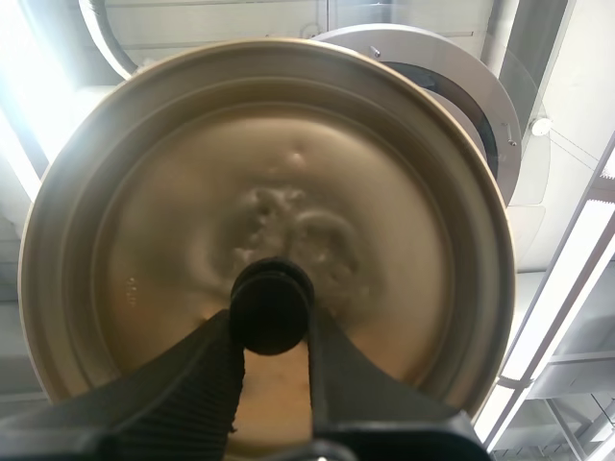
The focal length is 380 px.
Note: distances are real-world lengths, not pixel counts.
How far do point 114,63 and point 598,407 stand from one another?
4.173 m

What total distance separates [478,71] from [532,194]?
1.779 feet

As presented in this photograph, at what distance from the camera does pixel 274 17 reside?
1.313 m

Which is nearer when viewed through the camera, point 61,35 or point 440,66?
point 440,66

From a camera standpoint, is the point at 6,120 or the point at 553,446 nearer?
the point at 6,120

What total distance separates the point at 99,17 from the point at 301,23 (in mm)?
709

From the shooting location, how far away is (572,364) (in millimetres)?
2087

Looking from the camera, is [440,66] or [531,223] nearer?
[440,66]

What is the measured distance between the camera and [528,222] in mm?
1286

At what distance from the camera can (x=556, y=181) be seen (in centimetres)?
170.1

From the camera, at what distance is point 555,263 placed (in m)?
1.344

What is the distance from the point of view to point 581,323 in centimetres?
189.0

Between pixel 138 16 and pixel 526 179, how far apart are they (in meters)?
1.490

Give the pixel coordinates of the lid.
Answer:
(289, 154)

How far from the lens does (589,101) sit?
4.897 ft

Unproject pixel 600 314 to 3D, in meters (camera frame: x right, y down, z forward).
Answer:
(1.440, 0.429, 1.863)

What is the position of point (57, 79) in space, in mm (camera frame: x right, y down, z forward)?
(-882, -516, 1268)

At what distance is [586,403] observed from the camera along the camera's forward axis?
3.116 meters
